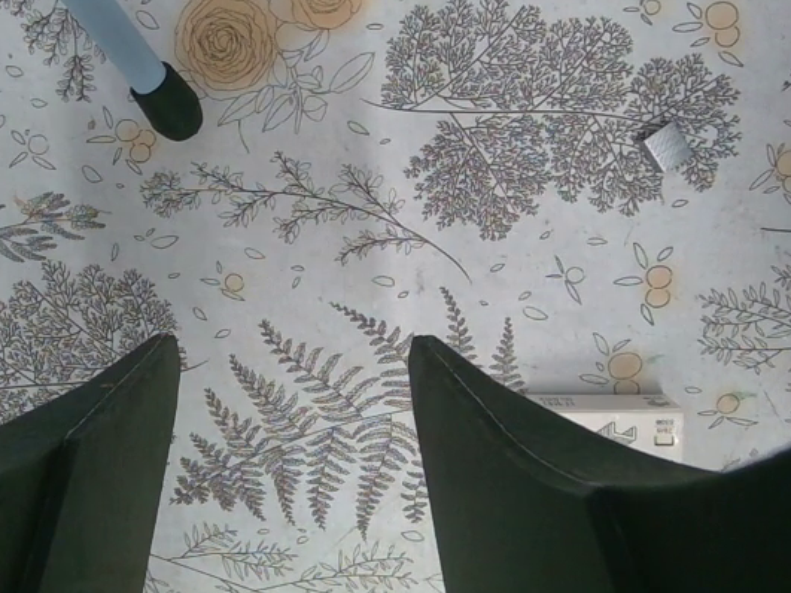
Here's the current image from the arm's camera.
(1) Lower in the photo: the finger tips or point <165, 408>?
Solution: point <165, 408>
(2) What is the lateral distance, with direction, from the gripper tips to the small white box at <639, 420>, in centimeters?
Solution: right by 12.6
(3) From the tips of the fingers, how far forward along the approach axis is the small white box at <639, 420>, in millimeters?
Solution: 25
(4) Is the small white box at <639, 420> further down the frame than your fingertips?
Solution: yes
